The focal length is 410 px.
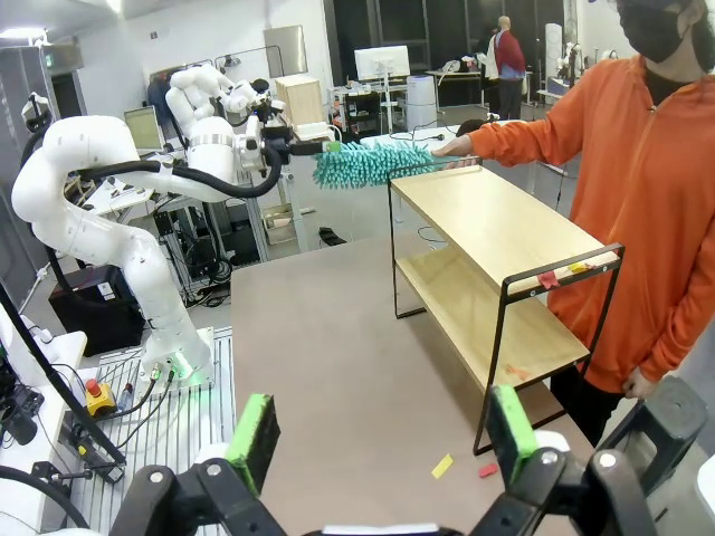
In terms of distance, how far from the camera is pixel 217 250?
271.9cm

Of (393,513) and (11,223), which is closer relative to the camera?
(393,513)

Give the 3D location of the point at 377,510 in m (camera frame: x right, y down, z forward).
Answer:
(0.048, 0.357, 0.561)

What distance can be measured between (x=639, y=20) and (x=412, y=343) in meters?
0.747

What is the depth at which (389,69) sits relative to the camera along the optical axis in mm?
4010

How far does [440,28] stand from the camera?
16.279 ft

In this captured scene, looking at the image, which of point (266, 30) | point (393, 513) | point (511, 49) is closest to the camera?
point (393, 513)

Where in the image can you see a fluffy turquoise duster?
(369, 164)

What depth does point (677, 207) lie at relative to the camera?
437 mm

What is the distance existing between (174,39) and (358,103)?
8.888 ft

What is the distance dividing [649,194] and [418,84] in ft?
12.693

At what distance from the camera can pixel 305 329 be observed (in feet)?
3.106

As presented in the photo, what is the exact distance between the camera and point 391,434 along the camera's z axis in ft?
2.211

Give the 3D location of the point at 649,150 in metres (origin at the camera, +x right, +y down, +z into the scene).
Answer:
(0.442, -0.189, 0.455)

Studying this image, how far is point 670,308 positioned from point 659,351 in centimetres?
7.4

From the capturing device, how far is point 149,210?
7.718ft

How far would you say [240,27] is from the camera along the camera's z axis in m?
4.700

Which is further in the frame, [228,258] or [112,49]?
[112,49]
